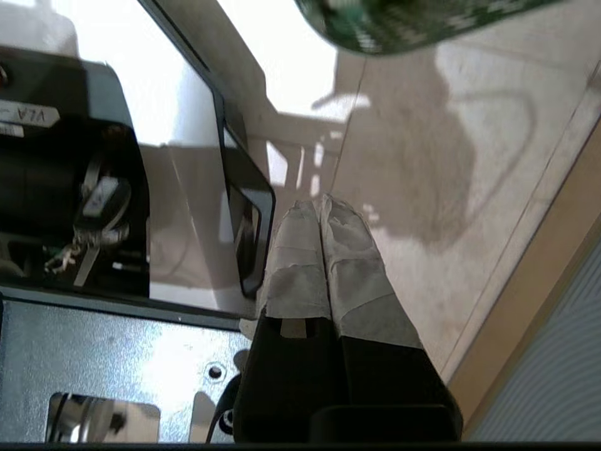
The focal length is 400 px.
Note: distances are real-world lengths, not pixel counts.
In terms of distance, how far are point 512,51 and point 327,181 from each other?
338 mm

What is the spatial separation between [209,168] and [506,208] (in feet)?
1.79

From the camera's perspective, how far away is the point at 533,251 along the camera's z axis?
0.73m

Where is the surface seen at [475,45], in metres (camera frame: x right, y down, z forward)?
(0.258, -0.267, 0.601)

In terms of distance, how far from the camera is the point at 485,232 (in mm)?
734

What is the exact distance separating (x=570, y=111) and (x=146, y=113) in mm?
636

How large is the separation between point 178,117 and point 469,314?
0.65m

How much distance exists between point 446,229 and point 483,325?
218mm

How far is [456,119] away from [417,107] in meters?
0.07

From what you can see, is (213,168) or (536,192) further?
(536,192)

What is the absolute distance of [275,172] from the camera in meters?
0.67

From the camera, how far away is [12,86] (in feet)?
1.26

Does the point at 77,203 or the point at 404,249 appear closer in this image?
the point at 77,203

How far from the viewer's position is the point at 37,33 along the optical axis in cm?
36.3

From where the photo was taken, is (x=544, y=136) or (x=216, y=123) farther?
(x=544, y=136)

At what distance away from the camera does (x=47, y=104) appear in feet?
1.30

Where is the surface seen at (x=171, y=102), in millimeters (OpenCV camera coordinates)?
(-130, -123, 395)

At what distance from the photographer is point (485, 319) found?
78.6cm

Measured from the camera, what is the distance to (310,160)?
26.16 inches

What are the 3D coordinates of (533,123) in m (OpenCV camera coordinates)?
(0.371, -0.164, 0.651)

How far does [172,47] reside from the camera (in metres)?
0.38
